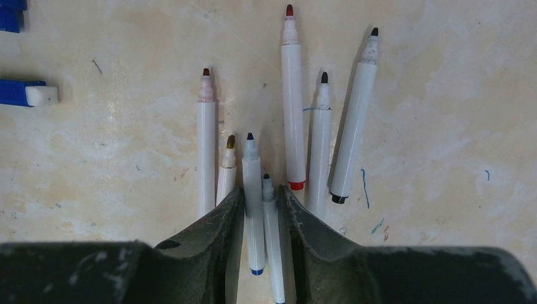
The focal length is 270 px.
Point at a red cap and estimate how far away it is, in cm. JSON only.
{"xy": [297, 186], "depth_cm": 14.2}
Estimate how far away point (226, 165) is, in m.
0.142
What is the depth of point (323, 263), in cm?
4.4
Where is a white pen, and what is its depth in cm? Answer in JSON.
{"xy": [366, 71], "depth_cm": 12.6}
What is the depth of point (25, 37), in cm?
13.1
